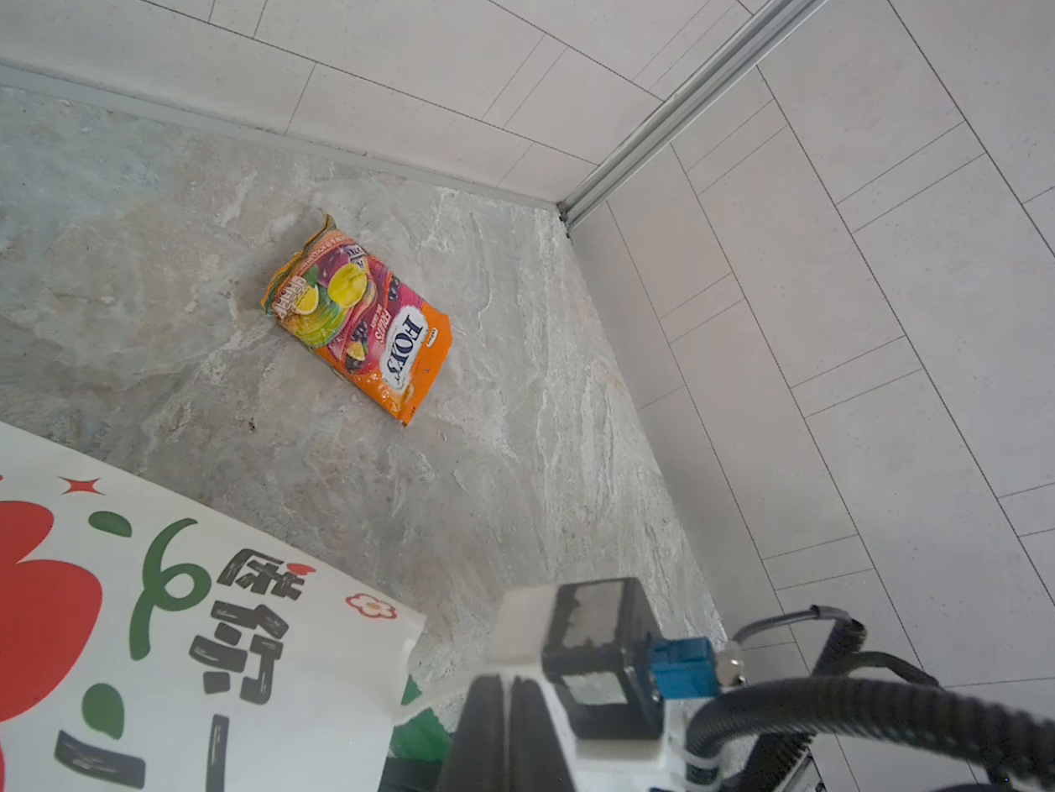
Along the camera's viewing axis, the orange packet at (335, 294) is 495 mm out.
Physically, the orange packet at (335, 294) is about 165 mm in length.
